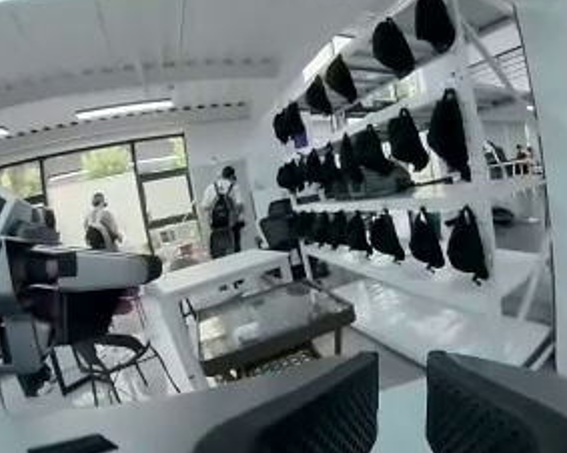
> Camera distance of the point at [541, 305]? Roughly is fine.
1.3 m.
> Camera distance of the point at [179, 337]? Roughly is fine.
2.3 m.
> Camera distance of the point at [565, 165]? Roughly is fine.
0.8 m.
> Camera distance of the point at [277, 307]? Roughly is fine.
1.4 m.
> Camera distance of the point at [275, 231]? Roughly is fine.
2.9 m.
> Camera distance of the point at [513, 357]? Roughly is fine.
1.1 m.
